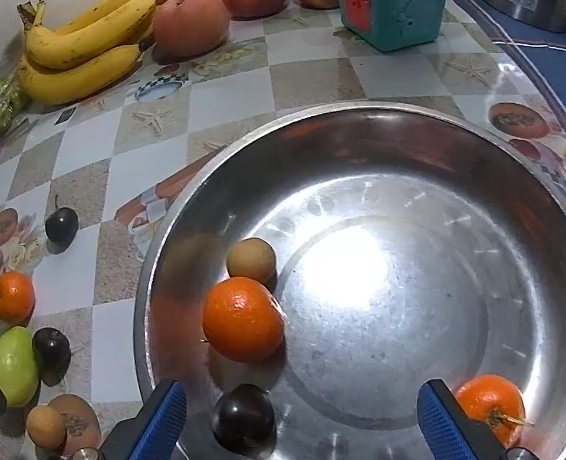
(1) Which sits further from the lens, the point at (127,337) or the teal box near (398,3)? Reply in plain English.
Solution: The teal box near (398,3) is the more distant one.
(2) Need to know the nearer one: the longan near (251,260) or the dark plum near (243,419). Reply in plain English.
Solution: The dark plum sits closer.
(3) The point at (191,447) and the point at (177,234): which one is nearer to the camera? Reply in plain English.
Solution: It's the point at (191,447).
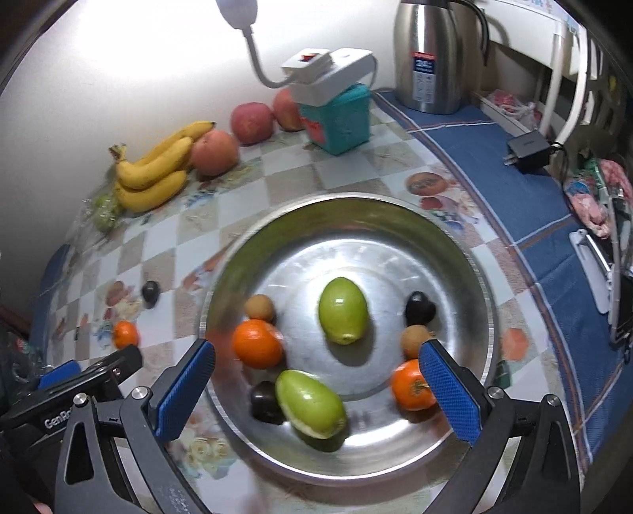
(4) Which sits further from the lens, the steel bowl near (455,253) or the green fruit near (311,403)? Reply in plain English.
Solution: The steel bowl is the more distant one.
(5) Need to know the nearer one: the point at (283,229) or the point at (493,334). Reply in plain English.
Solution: The point at (493,334) sits closer.
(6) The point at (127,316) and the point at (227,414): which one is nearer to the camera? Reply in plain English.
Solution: It's the point at (227,414).
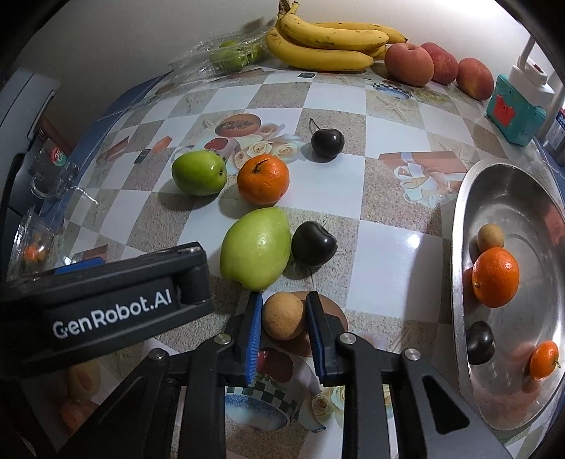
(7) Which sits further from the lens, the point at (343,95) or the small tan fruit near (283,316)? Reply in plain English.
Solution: The point at (343,95) is the more distant one.
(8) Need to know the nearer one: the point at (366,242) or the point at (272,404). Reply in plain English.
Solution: The point at (272,404) sits closer.
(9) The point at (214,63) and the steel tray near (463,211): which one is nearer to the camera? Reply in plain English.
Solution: It's the steel tray near (463,211).
